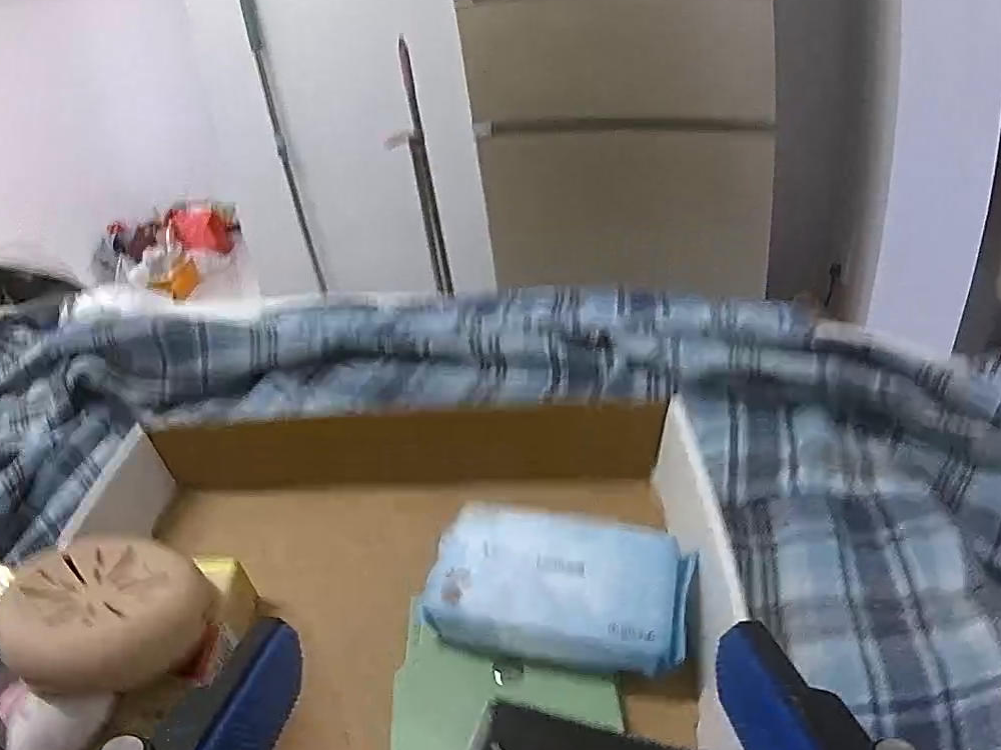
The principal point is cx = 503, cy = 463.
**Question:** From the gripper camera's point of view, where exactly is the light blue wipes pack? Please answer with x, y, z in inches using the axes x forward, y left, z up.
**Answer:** [7.1, -0.7, -1.5]

